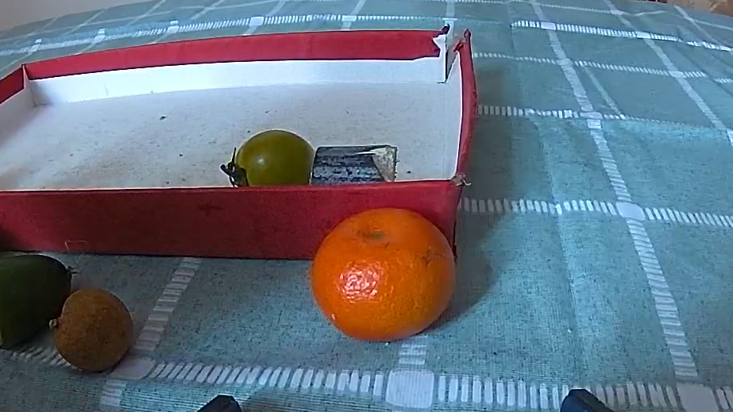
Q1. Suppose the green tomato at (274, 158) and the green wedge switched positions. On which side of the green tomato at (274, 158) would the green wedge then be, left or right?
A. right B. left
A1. A

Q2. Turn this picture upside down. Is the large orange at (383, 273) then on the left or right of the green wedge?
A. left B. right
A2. A

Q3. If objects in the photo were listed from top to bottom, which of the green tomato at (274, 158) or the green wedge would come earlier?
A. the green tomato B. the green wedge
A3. A

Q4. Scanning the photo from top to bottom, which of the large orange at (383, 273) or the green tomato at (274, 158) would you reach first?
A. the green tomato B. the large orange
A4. A

